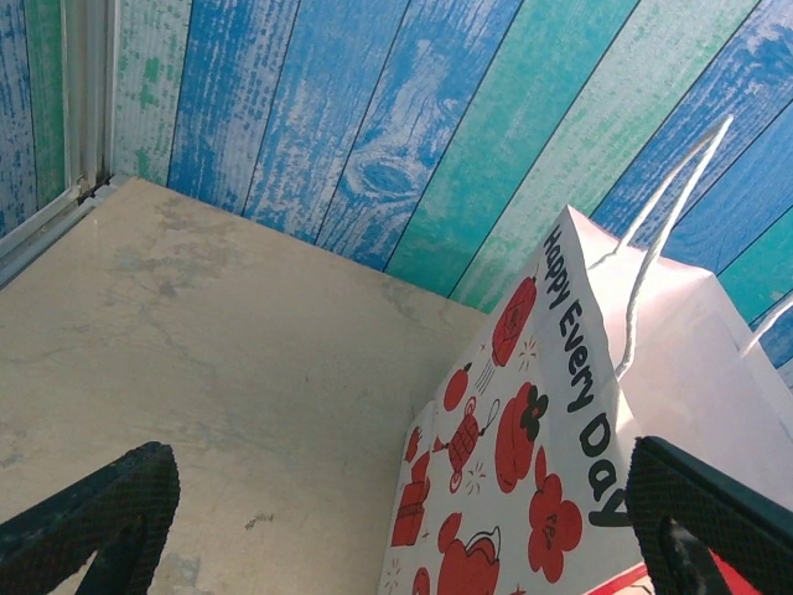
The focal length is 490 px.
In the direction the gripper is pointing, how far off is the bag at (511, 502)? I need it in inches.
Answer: The bag at (511, 502) is 3.5 inches ahead.
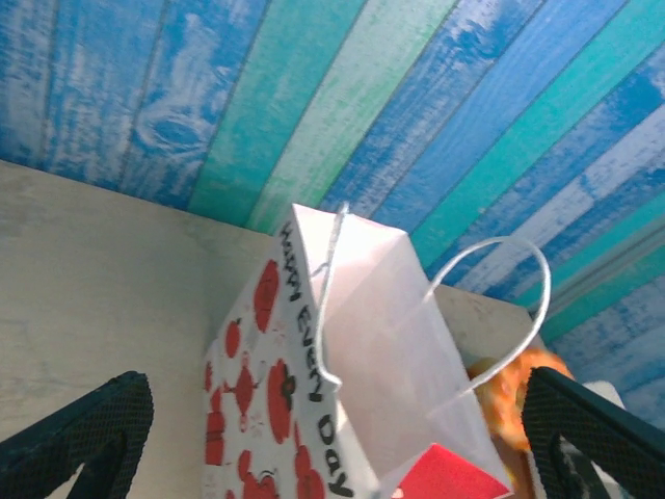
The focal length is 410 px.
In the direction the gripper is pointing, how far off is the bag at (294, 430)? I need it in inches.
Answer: The bag at (294, 430) is 4.1 inches ahead.
